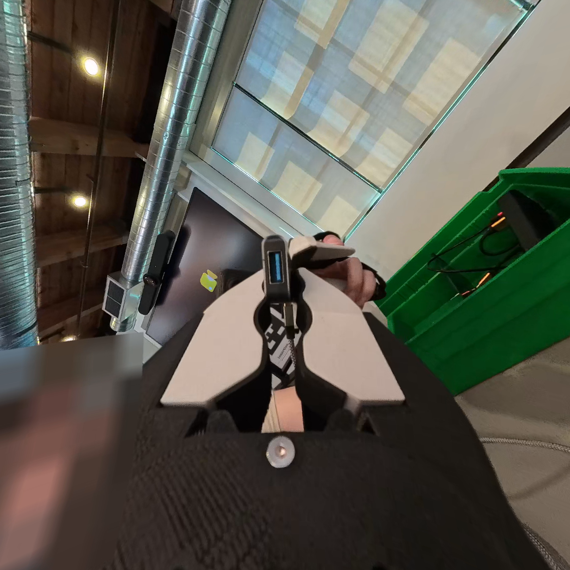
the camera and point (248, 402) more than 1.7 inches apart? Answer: Yes
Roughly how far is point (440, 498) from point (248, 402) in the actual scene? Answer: 2 inches
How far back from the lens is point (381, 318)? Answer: 25 inches
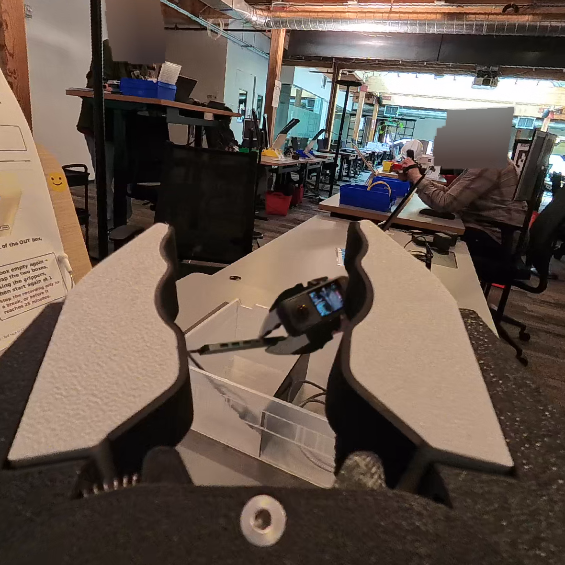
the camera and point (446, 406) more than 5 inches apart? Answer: No
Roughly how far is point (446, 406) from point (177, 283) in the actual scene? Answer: 36 inches
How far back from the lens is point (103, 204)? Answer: 79 inches
